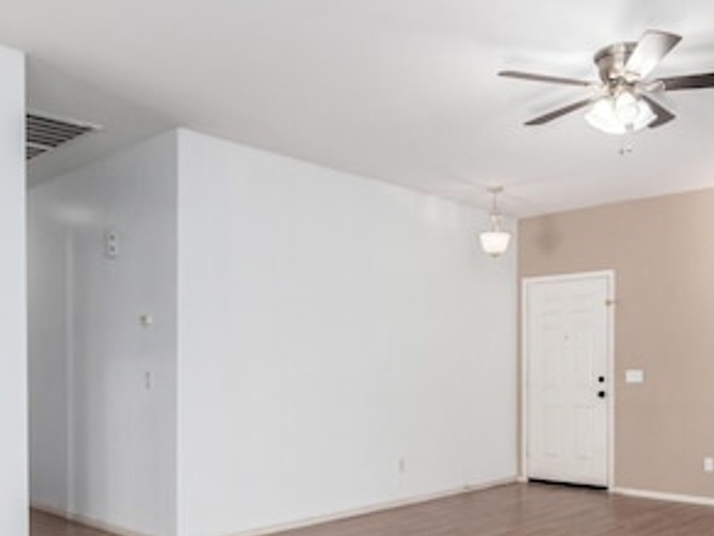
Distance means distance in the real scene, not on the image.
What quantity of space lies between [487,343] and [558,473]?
1513 mm

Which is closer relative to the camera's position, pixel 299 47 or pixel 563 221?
pixel 299 47

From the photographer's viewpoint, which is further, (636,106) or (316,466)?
(316,466)

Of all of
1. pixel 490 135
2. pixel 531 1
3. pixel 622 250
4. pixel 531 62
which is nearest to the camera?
pixel 531 1

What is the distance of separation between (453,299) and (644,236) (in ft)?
6.17

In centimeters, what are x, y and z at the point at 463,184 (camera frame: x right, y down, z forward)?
(95, -70, 656)

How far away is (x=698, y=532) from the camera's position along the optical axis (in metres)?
5.07

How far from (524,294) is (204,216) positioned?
149 inches

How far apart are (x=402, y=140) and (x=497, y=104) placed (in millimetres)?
980

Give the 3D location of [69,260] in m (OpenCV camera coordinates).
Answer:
(-2.27, -0.02, 6.26)

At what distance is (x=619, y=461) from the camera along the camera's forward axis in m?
6.71

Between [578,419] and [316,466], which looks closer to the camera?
[316,466]

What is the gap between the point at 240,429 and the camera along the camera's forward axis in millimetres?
5286

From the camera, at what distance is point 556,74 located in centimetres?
407

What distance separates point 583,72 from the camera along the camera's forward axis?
13.0ft

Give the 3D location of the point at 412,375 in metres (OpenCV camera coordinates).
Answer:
(0.51, 0.98, 6.57)

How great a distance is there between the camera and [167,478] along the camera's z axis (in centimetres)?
500

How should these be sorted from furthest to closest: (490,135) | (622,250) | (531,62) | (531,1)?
(622,250), (490,135), (531,62), (531,1)

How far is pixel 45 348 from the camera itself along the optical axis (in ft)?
21.2

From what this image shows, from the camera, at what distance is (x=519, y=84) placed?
423 centimetres

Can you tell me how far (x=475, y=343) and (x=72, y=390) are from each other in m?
3.64

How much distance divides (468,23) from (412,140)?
1.83 m

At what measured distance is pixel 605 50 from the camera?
11.8ft
